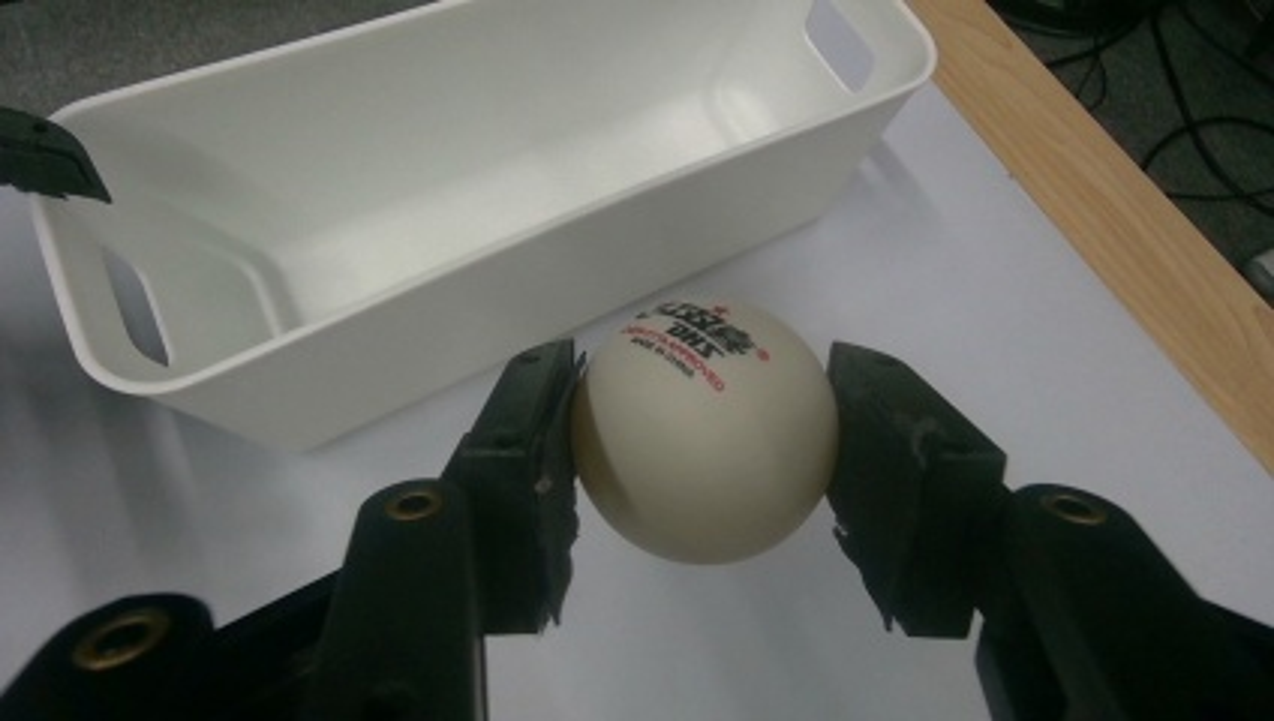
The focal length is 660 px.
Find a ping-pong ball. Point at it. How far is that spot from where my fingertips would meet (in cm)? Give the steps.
Where the fingertips would meet: at (687, 398), depth ~ 11.2 cm
Ping-pong ball: at (707, 437), depth ~ 8.3 cm
Forward = object depth - fingertip depth = 8.3 - 11.2 = -2.9 cm
Right of the fingertips ~ 0.0 cm
Down from the fingertips ~ 0.3 cm
Distance = sqrt(forward**2 + right**2 + down**2) = sqrt((-2.9)**2 + 0.0**2 + 0.3**2) = 2.9 cm
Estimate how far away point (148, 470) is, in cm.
24.3
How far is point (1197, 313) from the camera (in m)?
0.335
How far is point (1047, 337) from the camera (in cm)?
30.0
